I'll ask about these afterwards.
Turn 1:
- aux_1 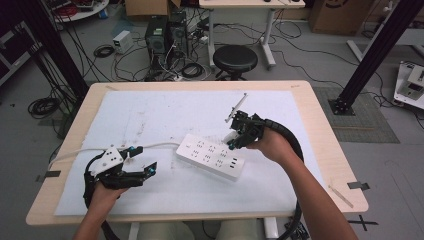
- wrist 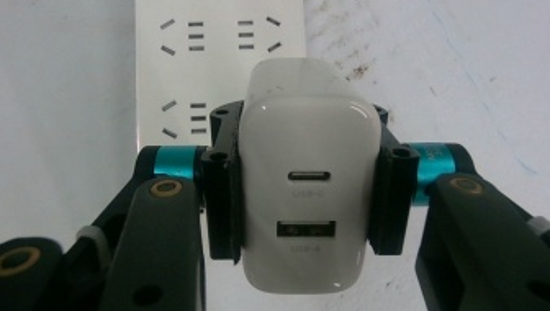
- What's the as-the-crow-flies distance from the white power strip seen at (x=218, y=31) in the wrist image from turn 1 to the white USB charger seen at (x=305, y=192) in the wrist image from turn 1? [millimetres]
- around 124 mm
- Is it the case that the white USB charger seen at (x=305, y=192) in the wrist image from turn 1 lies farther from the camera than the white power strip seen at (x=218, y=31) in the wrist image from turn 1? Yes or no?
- no
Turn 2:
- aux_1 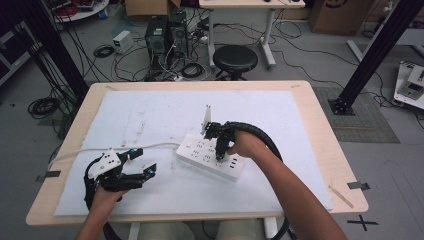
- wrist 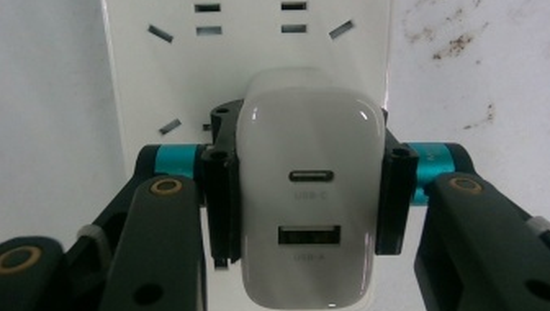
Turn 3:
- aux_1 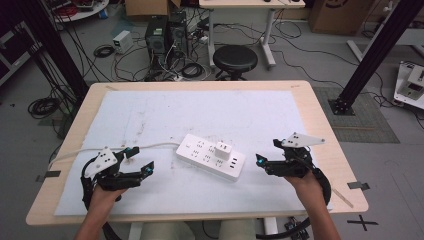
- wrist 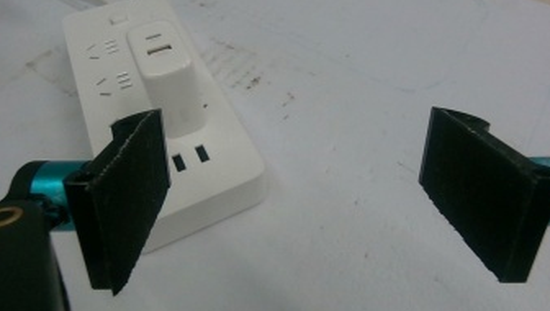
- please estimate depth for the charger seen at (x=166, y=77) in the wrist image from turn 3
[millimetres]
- around 183 mm
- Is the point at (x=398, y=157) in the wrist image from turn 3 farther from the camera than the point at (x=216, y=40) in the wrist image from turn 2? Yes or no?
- yes
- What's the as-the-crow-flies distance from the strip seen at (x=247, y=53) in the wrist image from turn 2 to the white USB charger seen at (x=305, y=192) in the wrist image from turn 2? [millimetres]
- around 49 mm
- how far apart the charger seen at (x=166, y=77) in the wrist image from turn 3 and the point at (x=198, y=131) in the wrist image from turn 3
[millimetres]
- around 42 mm
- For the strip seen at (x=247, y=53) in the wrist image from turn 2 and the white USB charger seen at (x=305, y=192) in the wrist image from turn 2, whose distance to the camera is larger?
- the strip
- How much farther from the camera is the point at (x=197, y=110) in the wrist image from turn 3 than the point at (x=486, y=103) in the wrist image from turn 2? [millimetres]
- 61 mm
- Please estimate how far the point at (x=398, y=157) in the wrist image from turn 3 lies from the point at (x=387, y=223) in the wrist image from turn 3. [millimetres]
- around 50 mm
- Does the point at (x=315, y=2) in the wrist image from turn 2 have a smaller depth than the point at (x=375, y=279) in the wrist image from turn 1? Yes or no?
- yes
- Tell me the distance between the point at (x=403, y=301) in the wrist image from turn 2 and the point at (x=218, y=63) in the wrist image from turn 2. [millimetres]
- around 145 mm
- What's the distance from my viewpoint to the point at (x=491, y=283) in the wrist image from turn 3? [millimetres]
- around 192 mm
